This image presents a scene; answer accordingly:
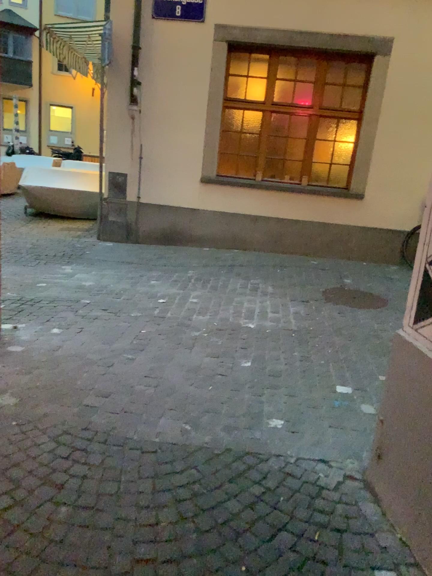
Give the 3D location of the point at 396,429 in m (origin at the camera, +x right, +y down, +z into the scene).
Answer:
(0.72, 0.59, 1.90)

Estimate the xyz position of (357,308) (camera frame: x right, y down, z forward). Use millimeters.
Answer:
(1460, 272, 4895)

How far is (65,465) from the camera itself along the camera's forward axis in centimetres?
208

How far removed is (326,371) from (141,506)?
70.6 inches

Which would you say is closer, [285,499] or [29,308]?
[285,499]

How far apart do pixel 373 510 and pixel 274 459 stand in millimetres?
494

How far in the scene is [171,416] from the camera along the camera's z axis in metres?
2.59

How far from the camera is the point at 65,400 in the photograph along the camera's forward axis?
8.60 feet

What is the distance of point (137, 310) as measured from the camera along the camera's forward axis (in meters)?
4.37

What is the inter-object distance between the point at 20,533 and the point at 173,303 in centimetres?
307

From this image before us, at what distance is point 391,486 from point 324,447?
523 mm

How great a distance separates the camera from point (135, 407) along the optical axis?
2.65 meters

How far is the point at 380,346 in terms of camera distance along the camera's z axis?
12.8ft

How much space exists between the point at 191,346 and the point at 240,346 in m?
0.38

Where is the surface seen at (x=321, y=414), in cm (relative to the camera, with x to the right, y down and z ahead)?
(60, 75, 271)

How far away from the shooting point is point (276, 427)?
2.55 meters

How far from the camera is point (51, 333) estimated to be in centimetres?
362

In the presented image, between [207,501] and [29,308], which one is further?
[29,308]

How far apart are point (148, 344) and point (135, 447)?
1357 mm

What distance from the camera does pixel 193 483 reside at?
2.06m
